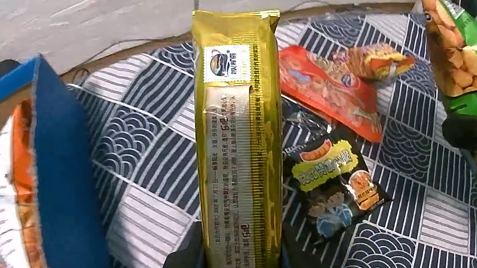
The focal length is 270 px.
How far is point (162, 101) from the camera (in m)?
0.292
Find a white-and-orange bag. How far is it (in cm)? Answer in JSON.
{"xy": [15, 198], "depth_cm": 14.7}
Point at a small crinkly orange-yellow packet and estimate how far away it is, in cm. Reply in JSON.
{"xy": [381, 62], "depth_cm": 25.6}
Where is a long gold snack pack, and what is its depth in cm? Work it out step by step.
Position in the image: (238, 171)
Edges: (201, 216), (281, 215)
Apparent size = √((281 - 201)² + (216 - 215)²) = 80 px
Real size ≈ 3.0 cm
Distance from the camera = focal length · real size / apparent size = 270 · 3.0 / 80 = 10.1 cm
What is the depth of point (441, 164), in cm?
28.3
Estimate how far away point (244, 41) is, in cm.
10.4
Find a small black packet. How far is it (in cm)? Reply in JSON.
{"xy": [336, 189], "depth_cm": 24.3}
